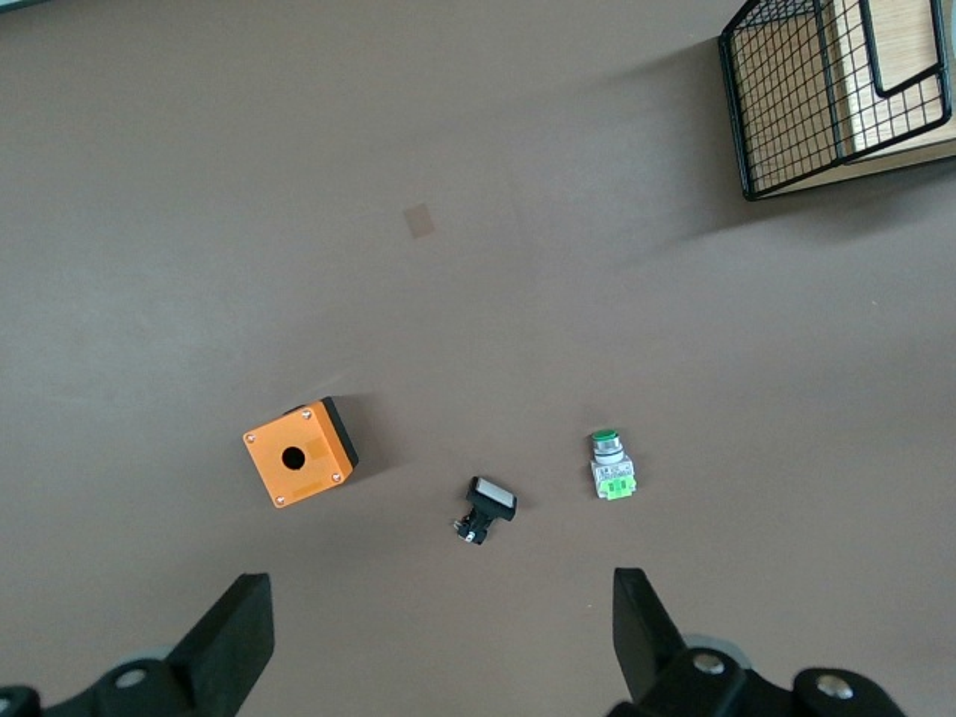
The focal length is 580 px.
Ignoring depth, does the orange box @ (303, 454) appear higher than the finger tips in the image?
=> yes
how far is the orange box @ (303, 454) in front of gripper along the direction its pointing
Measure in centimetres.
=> 36.8 cm
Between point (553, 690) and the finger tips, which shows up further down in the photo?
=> point (553, 690)
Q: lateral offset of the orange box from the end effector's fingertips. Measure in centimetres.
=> 15.6 cm left
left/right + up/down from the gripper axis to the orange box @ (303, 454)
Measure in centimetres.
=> 15.6 cm left, then 5.4 cm down
